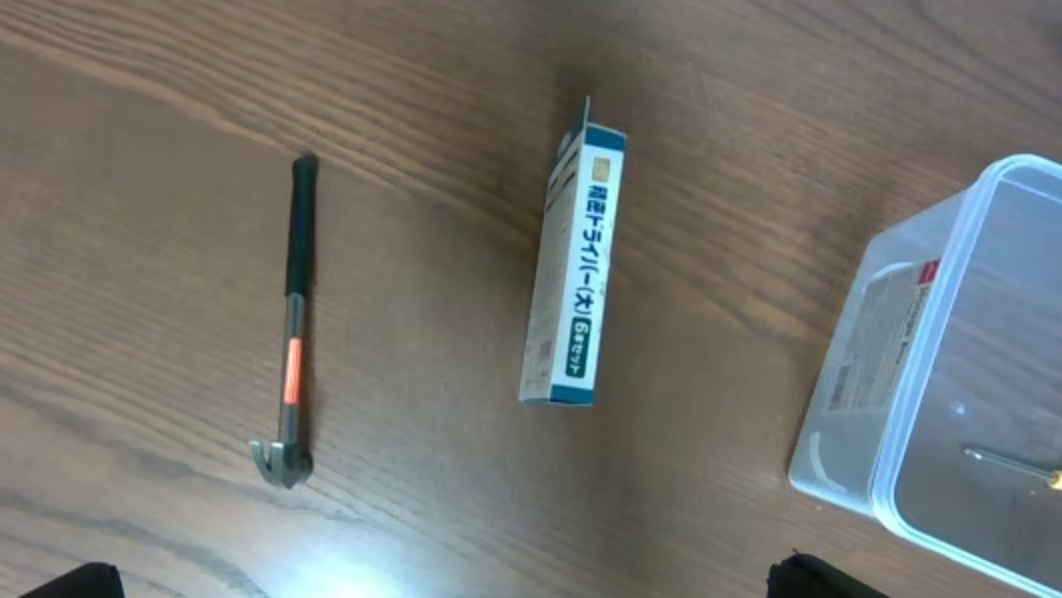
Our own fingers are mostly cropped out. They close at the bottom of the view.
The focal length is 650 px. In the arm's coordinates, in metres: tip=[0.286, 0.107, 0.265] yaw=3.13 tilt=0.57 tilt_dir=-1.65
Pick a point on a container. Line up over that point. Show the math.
Container: pixel (953, 371)
Going straight down, the gripper lands at: (425, 471)
Gap right in the picture ≈ 0.314 m
Gap up in the picture ≈ 0.061 m
Picture right, in the arm's axes = (cos(yaw), sin(yaw)) = (cos(3.13), sin(3.13)) = (-1.000, 0.012)
Picture up, in the arm's axes = (-sin(yaw), cos(yaw)) = (-0.012, -1.000)
Move = gap right × picture right + gap up × picture up = 0.314 × (-1.000, 0.012) + 0.061 × (-0.012, -1.000) = (-0.315, -0.057) m
Target = tip + move = (0.286, 0.107) + (-0.315, -0.057) = (-0.029, 0.050) m
Length of the move = √((-0.315)² + (-0.057)²) = 0.320 m
Lined up before moving (within 0.02 m)? 0.320 ≥ 0.02, so no
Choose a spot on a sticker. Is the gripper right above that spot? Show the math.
Sticker: pixel (895, 297)
Going straight down, the gripper lands at: (425, 471)
Gap right in the picture ≈ 0.243 m
Gap up in the picture ≈ 0.094 m
Picture right, in the arm's axes = (cos(yaw), sin(yaw)) = (cos(3.13), sin(3.13)) = (-1.000, 0.012)
Picture up, in the arm's axes = (-sin(yaw), cos(yaw)) = (-0.012, -1.000)
Move = gap right × picture right + gap up × picture up = 0.243 × (-1.000, 0.012) + 0.094 × (-0.012, -1.000) = (-0.244, -0.091) m
Target = tip + move = (0.286, 0.107) + (-0.244, -0.091) = (0.042, 0.016) m
Length of the move = √((-0.244)² + (-0.091)²) = 0.260 m
Lined up (within 0.02 m)? 0.260 ≥ 0.02, so no
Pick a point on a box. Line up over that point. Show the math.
Box: pixel (579, 209)
Going straight down, the gripper lands at: (425, 471)
Gap right in the picture ≈ 0.071 m
Gap up in the picture ≈ 0.128 m
Picture right, in the arm's axes = (cos(yaw), sin(yaw)) = (cos(3.13), sin(3.13)) = (-1.000, 0.012)
Picture up, in the arm's axes = (-sin(yaw), cos(yaw)) = (-0.012, -1.000)
Move = gap right × picture right + gap up × picture up = 0.071 × (-1.000, 0.012) + 0.128 × (-0.012, -1.000) = (-0.073, -0.127) m
Target = tip + move = (0.286, 0.107) + (-0.073, -0.127) = (0.213, -0.020) m
Length of the move = √((-0.073)² + (-0.127)²) = 0.146 m
Lined up before moving (within 0.02 m)? 0.146 ≥ 0.02, so no
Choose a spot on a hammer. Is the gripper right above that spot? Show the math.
Hammer: pixel (281, 465)
Going straight down, the gripper lands at: (425, 471)
Gap right in the picture ≈ -0.072 m
Gap up in the picture ≈ 0.005 m
Picture right, in the arm's axes = (cos(yaw), sin(yaw)) = (cos(3.13), sin(3.13)) = (-1.000, 0.012)
Picture up, in the arm's axes = (-sin(yaw), cos(yaw)) = (-0.012, -1.000)
Move = gap right × picture right + gap up × picture up = -0.072 × (-1.000, 0.012) + 0.005 × (-0.012, -1.000) = (0.072, -0.006) m
Target = tip + move = (0.286, 0.107) + (0.072, -0.006) = (0.358, 0.101) m
Length of the move = √(0.072² + (-0.006)²) = 0.072 m
Lined up (within 0.02 m)? 0.072 ≥ 0.02, so no
